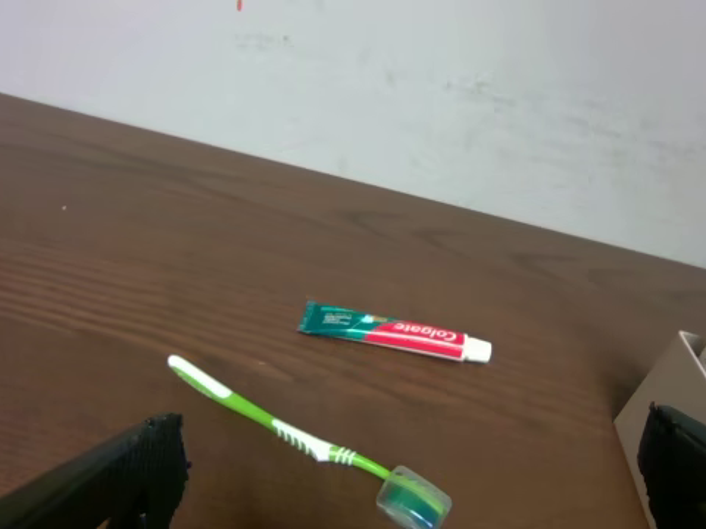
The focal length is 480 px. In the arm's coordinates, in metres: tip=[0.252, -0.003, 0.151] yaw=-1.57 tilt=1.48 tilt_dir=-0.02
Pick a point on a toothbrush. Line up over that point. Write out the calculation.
Toothbrush: pixel (415, 501)
Where the gripper would land: below the image
Offset right in the image ≈ 0.049 m
Offset up in the image ≈ 0.086 m
Image right, in the arm's axes = (cos(yaw), sin(yaw)) = (cos(-1.57), sin(-1.57)) = (0.001, -1.000)
Image up, in the arm's axes = (-sin(yaw), cos(yaw)) = (1.000, 0.001)
Move = offset right × image right + offset up × image up = 0.049 × (0.001, -1.000) + 0.086 × (1.000, 0.001) = (0.086, -0.049) m
Goal = tip + move = (0.252, -0.003) + (0.086, -0.049) = (0.338, -0.052) m
Length of the move = √(0.086² + (-0.049)²) = 0.099 m
Already lined up (within 0.02 m)? 0.099 ≥ 0.02, so no
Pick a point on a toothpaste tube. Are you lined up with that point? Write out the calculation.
Toothpaste tube: pixel (336, 322)
Where the gripper would land: below the image
Offset right in the image ≈ -0.010 m
Offset up in the image ≈ 0.222 m
Image right, in the arm's axes = (cos(yaw), sin(yaw)) = (cos(-1.57), sin(-1.57)) = (0.001, -1.000)
Image up, in the arm's axes = (-sin(yaw), cos(yaw)) = (1.000, 0.001)
Move = offset right × image right + offset up × image up = -0.010 × (0.001, -1.000) + 0.222 × (1.000, 0.001) = (0.222, 0.010) m
Goal = tip + move = (0.252, -0.003) + (0.222, 0.010) = (0.474, 0.007) m
Length of the move = √(0.222² + 0.010²) = 0.222 m
Lined up (within 0.02 m)? 0.222 ≥ 0.02, so no
